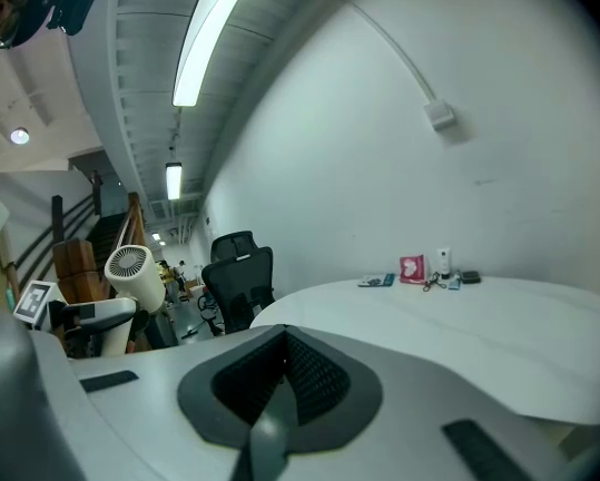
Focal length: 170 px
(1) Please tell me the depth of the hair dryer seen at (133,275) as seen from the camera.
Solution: Approx. 0.15 m.
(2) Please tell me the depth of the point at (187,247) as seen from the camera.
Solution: Approx. 3.85 m.
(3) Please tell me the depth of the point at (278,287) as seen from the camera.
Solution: Approx. 1.53 m.
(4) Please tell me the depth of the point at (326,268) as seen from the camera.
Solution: Approx. 1.03 m.
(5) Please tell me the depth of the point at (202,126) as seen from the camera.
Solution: Approx. 1.62 m.
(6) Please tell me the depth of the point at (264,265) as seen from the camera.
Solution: Approx. 1.19 m.
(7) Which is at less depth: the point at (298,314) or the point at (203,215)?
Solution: The point at (298,314).
